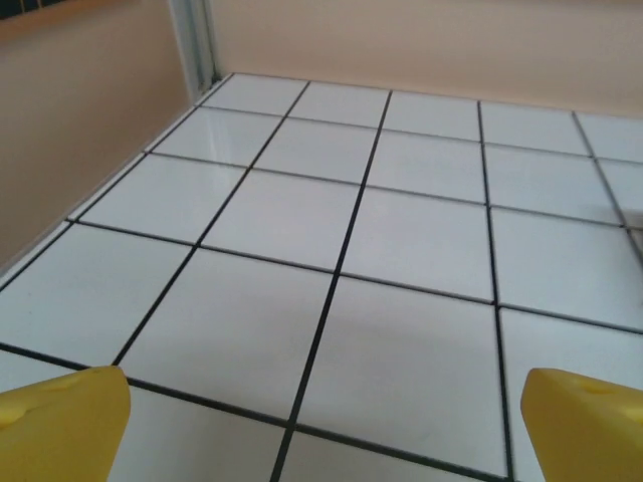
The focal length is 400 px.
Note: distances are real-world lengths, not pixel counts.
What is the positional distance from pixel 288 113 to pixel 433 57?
192 millimetres

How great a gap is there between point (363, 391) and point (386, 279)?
7.7cm

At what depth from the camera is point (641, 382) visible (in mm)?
204

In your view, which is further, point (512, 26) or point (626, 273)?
point (512, 26)

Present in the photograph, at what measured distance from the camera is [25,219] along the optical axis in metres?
0.30

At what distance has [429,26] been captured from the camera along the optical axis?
44.8cm

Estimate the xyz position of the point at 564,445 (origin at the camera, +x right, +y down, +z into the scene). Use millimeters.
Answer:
(50, 41, 80)

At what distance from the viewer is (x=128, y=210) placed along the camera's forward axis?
30.3 cm

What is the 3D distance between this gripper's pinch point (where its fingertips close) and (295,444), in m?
0.10

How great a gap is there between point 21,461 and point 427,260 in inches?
9.38

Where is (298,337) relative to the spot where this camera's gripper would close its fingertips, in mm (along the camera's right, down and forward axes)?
(-13, 19, 129)

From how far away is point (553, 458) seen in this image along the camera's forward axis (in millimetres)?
84

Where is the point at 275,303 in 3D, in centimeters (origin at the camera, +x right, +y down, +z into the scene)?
(-2.6, 3.6, 24.0)

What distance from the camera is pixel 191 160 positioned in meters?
0.35

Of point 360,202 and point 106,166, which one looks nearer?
point 360,202

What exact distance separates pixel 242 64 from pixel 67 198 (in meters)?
0.30

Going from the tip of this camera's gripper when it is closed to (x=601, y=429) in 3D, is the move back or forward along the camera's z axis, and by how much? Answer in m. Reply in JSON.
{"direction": "back", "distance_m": 0.024}

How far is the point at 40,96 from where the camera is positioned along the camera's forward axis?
0.32m

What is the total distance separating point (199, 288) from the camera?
0.811ft

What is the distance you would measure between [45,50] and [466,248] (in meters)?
0.36

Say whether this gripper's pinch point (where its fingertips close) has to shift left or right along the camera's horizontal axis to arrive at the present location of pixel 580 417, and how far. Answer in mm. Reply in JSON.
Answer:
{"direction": "right", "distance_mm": 49}

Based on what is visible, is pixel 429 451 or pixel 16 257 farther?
pixel 16 257

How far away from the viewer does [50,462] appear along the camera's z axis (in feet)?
0.23

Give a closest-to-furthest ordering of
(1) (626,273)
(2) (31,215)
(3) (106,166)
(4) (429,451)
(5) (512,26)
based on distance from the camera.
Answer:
(4) (429,451)
(1) (626,273)
(2) (31,215)
(3) (106,166)
(5) (512,26)

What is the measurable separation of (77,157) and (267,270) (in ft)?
0.73

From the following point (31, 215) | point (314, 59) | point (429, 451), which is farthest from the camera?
point (314, 59)

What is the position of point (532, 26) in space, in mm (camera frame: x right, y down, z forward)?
(230, -234, 424)
